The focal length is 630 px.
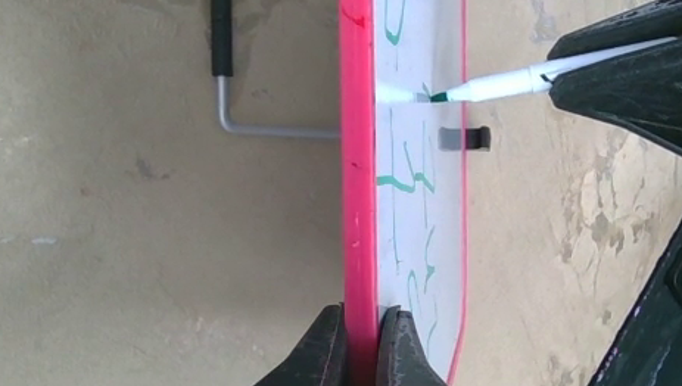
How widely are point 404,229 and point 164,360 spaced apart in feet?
0.668

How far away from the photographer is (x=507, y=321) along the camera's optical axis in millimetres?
447

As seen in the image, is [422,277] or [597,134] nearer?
[422,277]

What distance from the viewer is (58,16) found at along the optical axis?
0.949 feet

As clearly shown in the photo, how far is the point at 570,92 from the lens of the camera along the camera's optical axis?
202 millimetres

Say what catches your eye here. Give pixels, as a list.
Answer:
- grey wire bracket [226, 22]

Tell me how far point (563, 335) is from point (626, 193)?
5.39 inches

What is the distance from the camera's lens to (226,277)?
33.3 centimetres

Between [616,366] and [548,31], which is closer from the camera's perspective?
[548,31]

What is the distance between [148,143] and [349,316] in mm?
212

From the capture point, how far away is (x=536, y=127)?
17.93 inches

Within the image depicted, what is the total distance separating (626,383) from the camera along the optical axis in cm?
52.4

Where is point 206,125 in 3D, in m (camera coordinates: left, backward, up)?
(0.066, -0.325, 0.033)

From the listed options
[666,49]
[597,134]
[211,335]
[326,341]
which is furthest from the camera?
[597,134]

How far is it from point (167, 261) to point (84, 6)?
122 mm

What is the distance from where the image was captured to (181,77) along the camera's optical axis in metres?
0.318

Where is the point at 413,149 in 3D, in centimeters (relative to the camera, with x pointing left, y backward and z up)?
(-2.0, -17.1, 1.2)

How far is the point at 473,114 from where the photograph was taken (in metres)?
0.420
